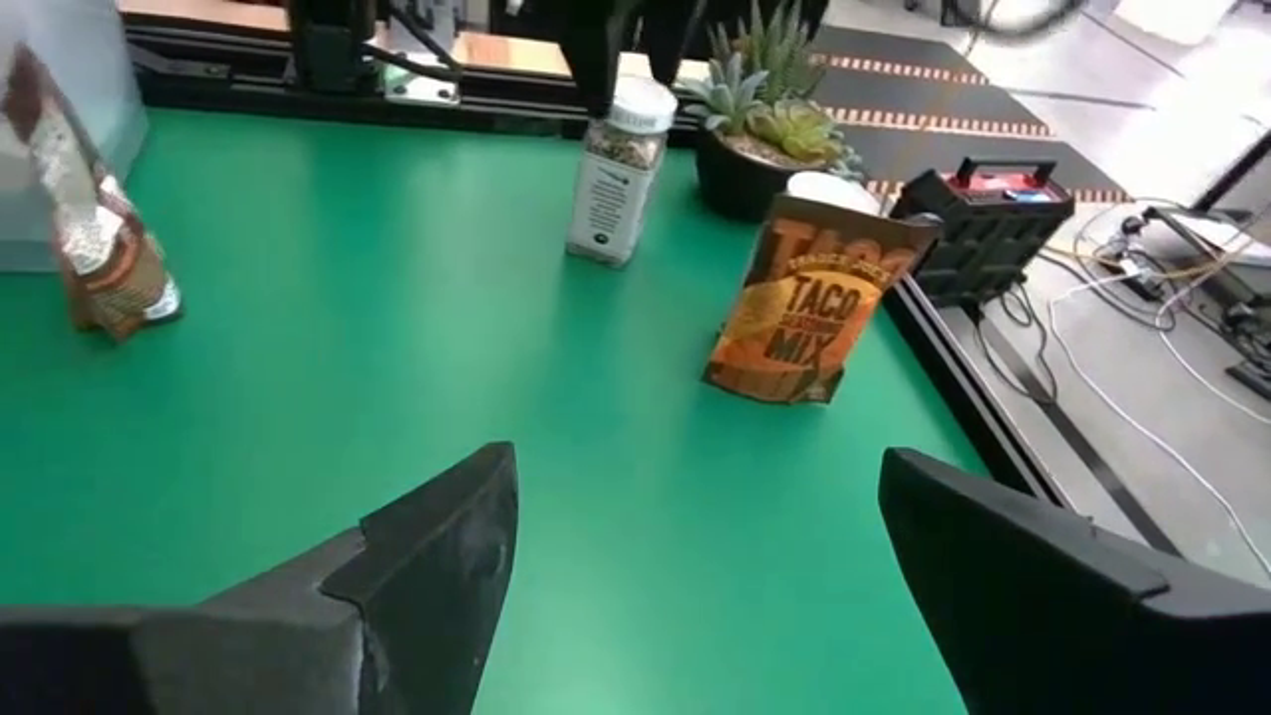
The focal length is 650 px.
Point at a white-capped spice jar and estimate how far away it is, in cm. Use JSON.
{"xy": [624, 142], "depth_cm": 35.9}
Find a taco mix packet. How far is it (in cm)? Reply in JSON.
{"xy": [837, 251], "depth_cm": 30.1}
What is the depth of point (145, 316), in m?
0.30
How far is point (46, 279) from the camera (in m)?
0.32
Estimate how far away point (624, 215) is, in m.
0.39
